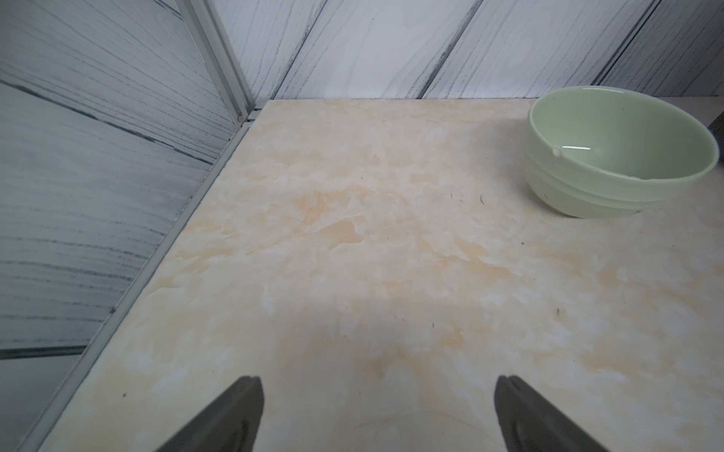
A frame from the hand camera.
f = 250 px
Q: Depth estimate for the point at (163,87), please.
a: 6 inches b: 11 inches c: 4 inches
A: b
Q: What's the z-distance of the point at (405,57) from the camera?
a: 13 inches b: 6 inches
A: a
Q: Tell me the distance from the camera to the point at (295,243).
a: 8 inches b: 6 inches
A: a
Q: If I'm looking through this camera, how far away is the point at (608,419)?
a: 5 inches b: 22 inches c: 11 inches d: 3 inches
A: a
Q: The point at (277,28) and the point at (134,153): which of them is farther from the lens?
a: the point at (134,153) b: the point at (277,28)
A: b
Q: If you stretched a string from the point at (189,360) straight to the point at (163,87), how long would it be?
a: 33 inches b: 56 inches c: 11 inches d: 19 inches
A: c
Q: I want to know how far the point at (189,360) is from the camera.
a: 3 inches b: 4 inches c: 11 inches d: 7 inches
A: d
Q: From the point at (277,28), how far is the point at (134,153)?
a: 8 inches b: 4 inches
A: a
